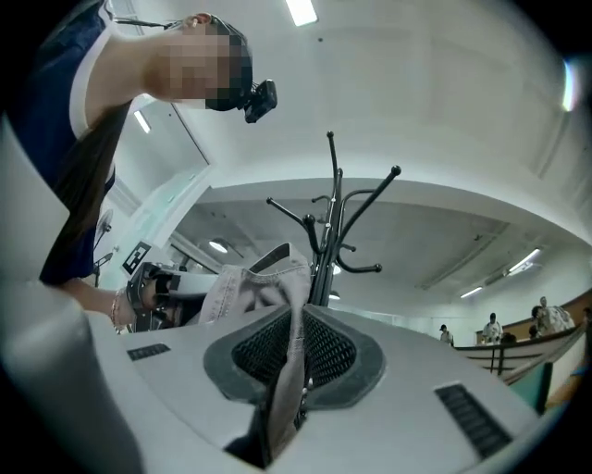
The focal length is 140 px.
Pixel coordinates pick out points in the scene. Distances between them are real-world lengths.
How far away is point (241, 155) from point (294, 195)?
127.1 cm

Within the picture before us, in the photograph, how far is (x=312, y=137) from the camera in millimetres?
1607

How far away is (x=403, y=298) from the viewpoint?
463.8 centimetres

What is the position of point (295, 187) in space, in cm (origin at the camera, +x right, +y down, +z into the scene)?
(-0.3, -41.4, 113.9)

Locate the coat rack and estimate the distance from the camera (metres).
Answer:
[329,232], 0.334 metres

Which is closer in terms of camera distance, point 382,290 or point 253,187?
point 253,187

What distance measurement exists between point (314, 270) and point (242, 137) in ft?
7.11

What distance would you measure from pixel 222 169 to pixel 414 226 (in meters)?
3.87

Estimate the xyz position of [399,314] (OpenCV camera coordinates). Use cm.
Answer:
(441.6, 332.7, 472.0)

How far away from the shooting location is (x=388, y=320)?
4.82 meters

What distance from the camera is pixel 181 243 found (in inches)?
143.28

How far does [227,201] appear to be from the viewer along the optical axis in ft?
5.04

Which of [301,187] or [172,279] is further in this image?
[301,187]

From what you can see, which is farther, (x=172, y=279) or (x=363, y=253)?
(x=363, y=253)

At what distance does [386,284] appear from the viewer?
465.9 centimetres

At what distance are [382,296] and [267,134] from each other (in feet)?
21.25

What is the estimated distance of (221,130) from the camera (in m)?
1.38

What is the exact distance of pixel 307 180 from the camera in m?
1.05

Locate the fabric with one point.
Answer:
(288, 370)
